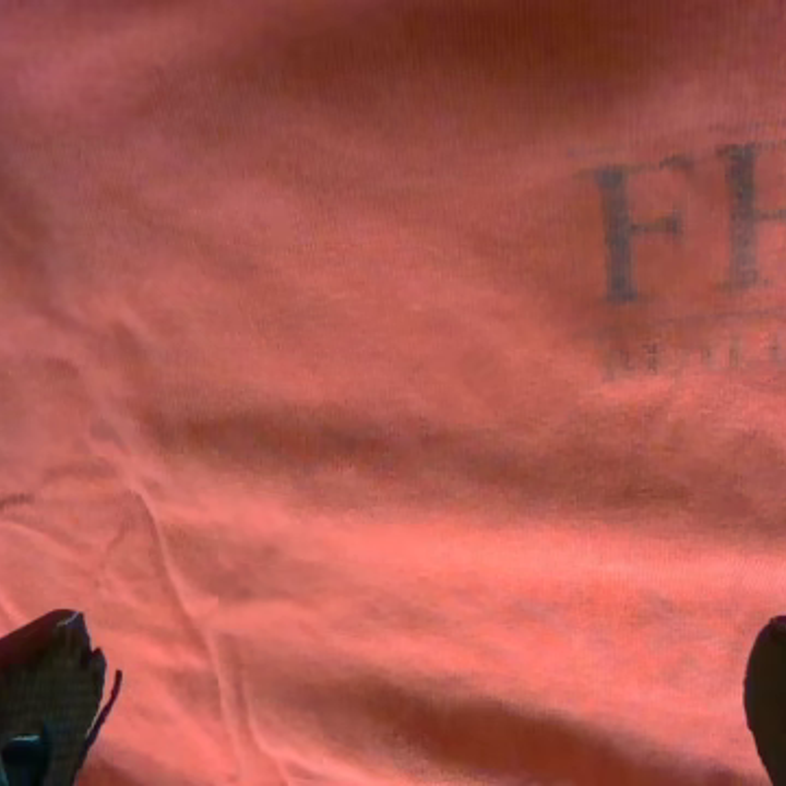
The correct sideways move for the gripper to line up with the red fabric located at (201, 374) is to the left.
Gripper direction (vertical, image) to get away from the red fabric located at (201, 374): down.
